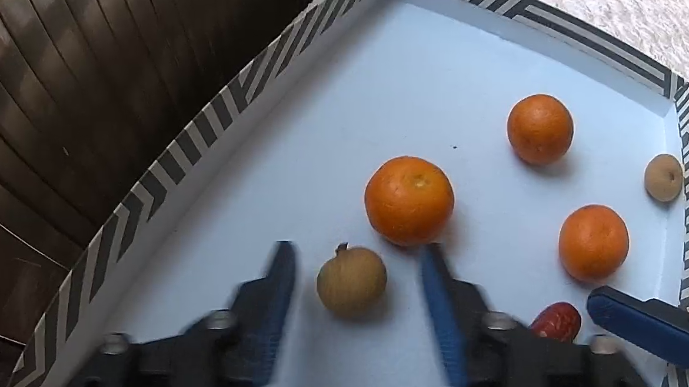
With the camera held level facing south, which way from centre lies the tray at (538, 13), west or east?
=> west
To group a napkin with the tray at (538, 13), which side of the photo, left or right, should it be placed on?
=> right
